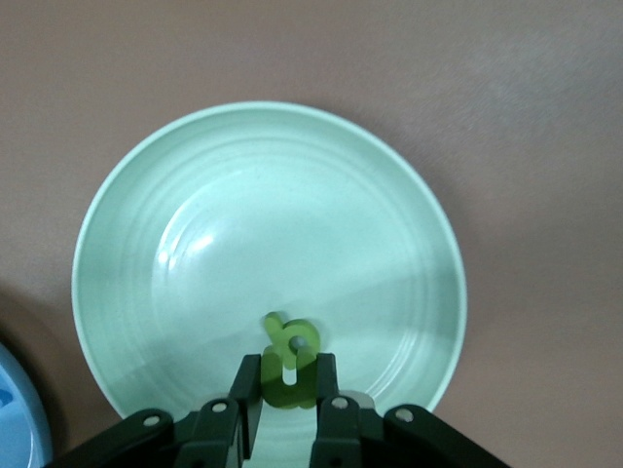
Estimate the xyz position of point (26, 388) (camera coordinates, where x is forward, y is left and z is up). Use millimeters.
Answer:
(216, 166, -88)

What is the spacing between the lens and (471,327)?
208 mm

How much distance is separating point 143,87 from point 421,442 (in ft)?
0.691

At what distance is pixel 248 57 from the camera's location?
0.198 m

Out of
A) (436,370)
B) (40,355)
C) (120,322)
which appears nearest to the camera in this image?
(436,370)

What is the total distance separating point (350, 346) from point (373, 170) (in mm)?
97

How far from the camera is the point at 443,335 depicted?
0.186m

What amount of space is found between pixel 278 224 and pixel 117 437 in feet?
0.408

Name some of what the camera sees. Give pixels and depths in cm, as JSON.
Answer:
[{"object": "green plate", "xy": [146, 195], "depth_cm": 19.9}]

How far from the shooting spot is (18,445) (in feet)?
0.764

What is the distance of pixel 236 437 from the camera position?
0.104 m

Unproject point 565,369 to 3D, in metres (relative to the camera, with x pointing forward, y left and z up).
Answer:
(0.207, -0.140, -0.074)

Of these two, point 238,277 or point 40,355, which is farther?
point 40,355

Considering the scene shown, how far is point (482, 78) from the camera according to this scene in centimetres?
18.9

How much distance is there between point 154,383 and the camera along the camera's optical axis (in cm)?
21.5

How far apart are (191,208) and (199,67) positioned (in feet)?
0.247

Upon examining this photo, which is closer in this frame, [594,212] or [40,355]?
[594,212]

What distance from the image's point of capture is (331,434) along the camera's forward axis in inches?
3.89
